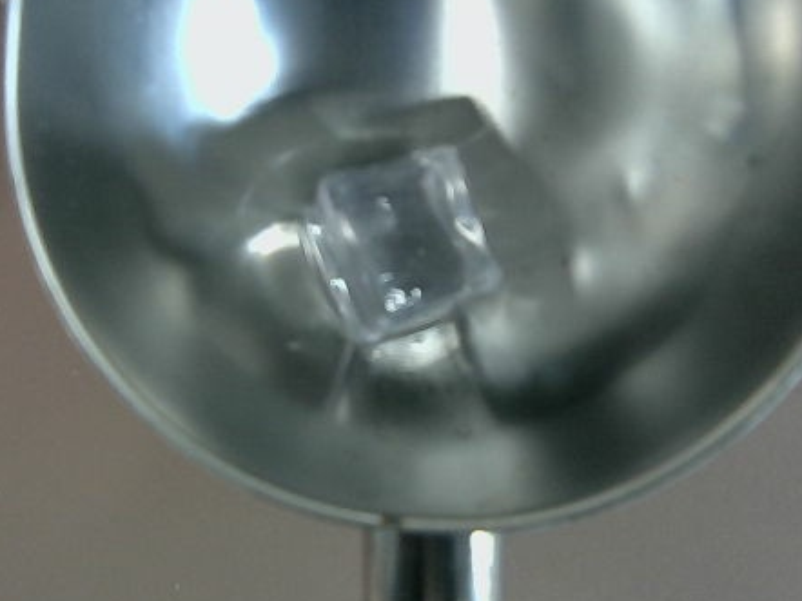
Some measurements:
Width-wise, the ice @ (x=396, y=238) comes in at 0.027 m.
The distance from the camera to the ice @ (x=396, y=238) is 0.133 m.
